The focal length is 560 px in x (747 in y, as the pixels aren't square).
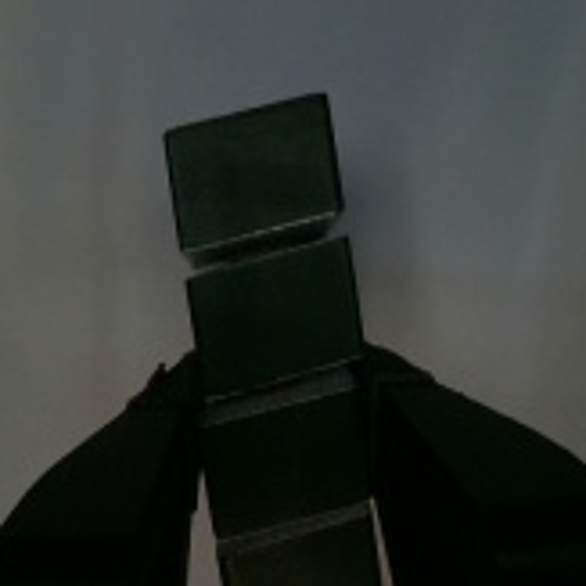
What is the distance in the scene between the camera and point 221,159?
0.373 feet

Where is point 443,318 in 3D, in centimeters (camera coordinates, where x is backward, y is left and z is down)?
(-18.7, -4.9, 0.6)

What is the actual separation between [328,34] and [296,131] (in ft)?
0.246

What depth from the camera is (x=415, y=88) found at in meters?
0.182

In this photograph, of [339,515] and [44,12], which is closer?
[339,515]

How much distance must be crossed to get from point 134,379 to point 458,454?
12.6cm

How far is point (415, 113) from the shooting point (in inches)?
7.17

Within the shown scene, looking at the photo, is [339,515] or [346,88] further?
[346,88]

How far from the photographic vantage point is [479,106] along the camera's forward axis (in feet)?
0.598

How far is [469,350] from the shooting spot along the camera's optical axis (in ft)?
0.616

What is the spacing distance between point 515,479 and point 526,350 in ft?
0.380

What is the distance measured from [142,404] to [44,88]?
110 millimetres

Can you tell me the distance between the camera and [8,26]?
6.99 inches

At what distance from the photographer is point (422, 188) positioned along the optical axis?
7.24 inches

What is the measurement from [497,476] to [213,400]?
0.186 feet

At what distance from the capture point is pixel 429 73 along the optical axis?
0.595 ft

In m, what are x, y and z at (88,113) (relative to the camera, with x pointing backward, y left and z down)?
(-0.180, 0.067, -0.044)

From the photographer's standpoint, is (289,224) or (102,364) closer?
(289,224)

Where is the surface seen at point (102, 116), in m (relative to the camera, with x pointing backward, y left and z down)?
(-0.180, 0.062, -0.043)

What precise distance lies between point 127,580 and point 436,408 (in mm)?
60

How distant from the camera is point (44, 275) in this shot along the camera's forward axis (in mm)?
184
